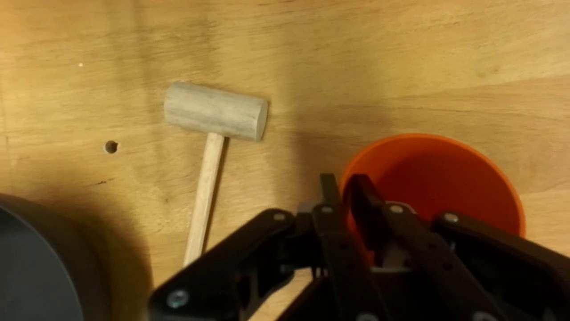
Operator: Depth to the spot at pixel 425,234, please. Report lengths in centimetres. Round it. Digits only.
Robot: 10
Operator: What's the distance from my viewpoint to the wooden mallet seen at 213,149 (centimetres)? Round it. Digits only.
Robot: 22
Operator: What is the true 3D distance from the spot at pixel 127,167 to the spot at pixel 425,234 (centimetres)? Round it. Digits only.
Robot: 21
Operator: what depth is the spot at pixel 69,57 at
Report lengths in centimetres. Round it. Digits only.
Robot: 24
